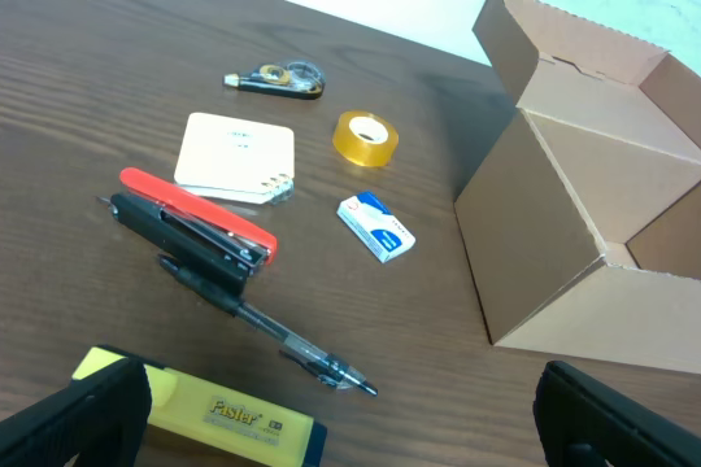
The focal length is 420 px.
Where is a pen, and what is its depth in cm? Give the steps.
Pixel: (331, 370)
Edge pixels: (164, 269), (372, 395)
Size in pixels = √((372 - 164)² + (395 - 269)²) = 243 px
Actual size ≈ 13.7 cm
Depth = focal length · actual size / size in pixels = 420 · 13.7 / 243 = 23.7 cm
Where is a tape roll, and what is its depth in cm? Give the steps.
Pixel: (366, 138)
Edge pixels: (337, 127), (392, 151)
Size in pixels = √((392 - 337)² + (151 - 127)²) = 60 px
Actual size ≈ 5.2 cm
Depth = focal length · actual size / size in pixels = 420 · 5.2 / 60 = 36.4 cm
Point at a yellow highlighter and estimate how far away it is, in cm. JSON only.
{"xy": [216, 415], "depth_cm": 19.0}
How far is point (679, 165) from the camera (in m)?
0.335
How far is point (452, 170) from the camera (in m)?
0.400
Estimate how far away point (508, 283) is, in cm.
27.4
